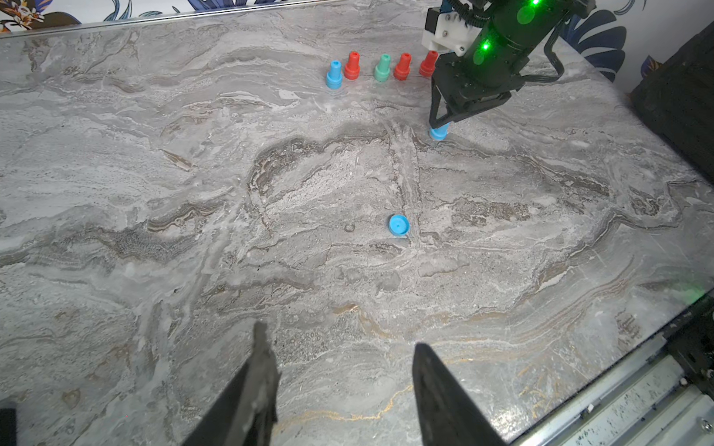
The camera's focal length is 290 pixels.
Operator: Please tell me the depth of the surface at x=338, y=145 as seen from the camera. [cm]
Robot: 42.3 cm
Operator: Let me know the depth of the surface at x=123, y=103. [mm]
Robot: 394 mm
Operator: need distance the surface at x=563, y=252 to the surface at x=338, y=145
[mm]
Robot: 334 mm
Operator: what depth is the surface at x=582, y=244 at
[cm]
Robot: 41.8 cm
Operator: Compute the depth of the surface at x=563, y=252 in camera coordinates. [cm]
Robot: 40.7 cm
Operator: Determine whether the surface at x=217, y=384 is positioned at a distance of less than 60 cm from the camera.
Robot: Yep
